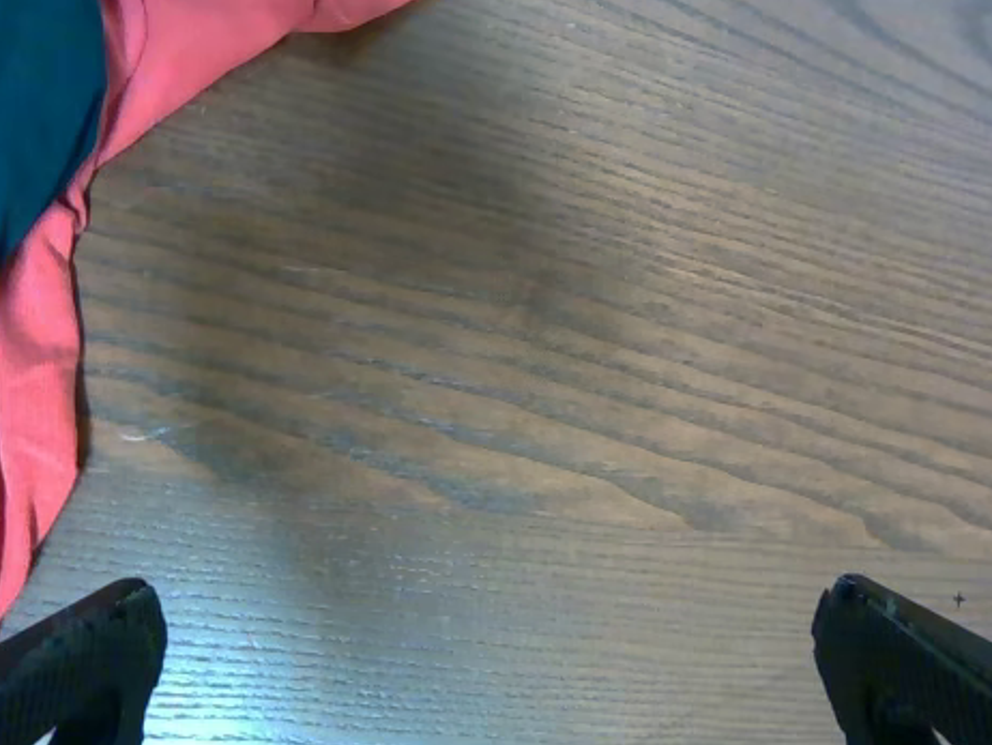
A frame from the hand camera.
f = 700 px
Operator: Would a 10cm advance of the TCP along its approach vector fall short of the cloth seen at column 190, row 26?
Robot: yes
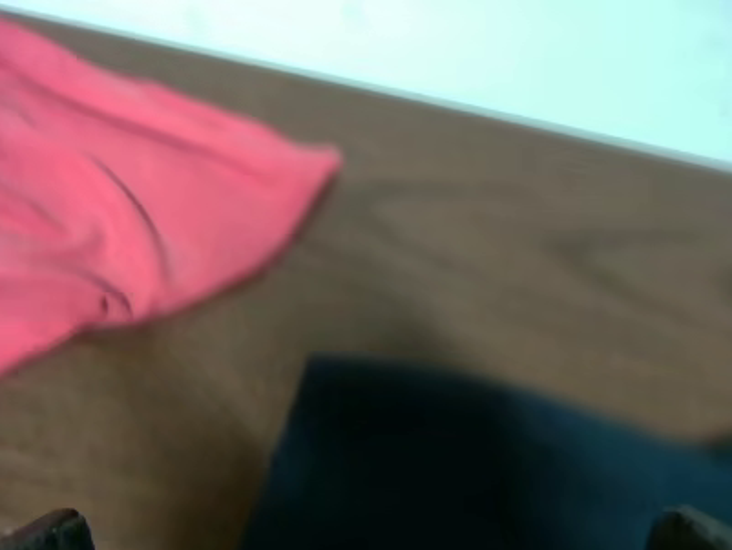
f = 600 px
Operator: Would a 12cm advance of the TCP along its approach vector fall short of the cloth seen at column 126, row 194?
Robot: yes
